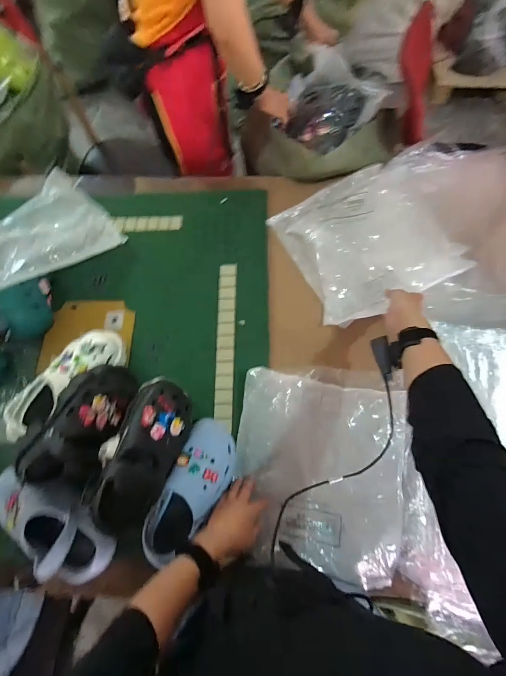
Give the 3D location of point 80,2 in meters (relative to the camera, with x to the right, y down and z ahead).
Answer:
(-0.826, -1.603, 1.502)

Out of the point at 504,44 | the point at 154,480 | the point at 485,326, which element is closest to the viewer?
the point at 154,480

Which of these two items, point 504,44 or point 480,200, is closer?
point 480,200

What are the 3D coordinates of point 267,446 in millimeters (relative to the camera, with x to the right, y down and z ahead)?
(29, 217, 628)

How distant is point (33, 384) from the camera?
0.621 meters

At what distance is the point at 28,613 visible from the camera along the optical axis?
70.0 centimetres

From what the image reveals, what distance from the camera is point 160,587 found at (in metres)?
0.375

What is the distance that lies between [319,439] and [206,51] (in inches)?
34.61

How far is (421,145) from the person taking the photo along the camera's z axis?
0.770 meters

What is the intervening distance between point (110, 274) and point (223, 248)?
29.0 cm

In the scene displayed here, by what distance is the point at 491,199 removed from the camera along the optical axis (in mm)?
739

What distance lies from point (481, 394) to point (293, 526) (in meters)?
0.441

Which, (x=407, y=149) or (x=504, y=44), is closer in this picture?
(x=407, y=149)

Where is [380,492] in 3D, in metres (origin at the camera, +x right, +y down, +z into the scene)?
(0.236, 0.285, 0.580)

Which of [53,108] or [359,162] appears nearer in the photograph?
[359,162]

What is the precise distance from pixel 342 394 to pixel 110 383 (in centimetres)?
46.2

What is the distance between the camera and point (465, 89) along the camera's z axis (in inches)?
63.29

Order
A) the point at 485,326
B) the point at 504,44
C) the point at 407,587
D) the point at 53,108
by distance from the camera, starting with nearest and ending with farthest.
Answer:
1. the point at 407,587
2. the point at 485,326
3. the point at 53,108
4. the point at 504,44

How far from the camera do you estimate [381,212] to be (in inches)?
26.81

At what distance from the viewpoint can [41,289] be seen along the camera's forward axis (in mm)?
701

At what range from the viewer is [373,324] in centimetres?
70.2

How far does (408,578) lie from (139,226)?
0.945 meters

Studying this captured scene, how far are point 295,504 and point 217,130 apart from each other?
0.940m
